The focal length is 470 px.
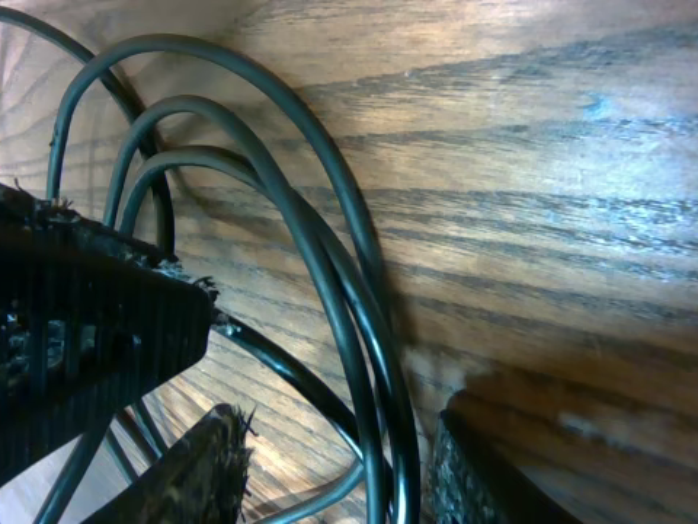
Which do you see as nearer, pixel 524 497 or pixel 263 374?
pixel 524 497

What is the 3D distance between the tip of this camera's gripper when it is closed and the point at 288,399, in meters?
0.037

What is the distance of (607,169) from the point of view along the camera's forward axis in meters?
0.068

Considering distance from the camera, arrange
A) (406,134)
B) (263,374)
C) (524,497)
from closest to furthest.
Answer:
(524,497)
(406,134)
(263,374)

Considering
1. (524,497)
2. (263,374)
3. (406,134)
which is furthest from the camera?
(263,374)

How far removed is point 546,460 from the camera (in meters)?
0.085

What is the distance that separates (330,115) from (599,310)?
0.200ft

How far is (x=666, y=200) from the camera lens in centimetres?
6.4

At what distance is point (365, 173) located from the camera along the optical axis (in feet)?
0.308

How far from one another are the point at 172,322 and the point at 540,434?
6.8 cm

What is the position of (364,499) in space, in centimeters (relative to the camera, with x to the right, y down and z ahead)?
(0.4, 6.0, 11.9)

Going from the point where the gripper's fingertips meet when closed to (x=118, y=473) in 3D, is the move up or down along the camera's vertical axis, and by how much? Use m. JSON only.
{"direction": "down", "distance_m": 0.067}

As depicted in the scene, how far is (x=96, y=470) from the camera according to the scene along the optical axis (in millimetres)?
249

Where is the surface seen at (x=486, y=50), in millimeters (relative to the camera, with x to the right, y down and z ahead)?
(22, -33, 74)

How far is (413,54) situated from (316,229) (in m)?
0.036

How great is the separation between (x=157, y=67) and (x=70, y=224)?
0.202ft

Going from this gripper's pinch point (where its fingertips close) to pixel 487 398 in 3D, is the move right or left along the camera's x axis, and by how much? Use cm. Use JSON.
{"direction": "right", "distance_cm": 2.7}

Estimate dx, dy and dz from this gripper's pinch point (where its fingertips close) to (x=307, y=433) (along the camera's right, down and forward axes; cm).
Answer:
(-1.0, 1.2, 3.2)

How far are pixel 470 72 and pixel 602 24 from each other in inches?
0.77

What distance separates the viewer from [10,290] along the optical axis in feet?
0.198

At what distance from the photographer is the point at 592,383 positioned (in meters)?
0.076

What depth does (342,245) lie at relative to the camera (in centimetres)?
9.3

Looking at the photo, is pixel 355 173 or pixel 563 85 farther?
pixel 355 173

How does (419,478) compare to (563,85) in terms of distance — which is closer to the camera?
(563,85)

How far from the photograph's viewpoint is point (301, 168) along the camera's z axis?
0.341 feet

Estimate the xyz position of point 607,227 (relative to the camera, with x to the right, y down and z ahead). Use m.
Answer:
(0.038, -0.005, 0.069)

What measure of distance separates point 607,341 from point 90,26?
164 mm
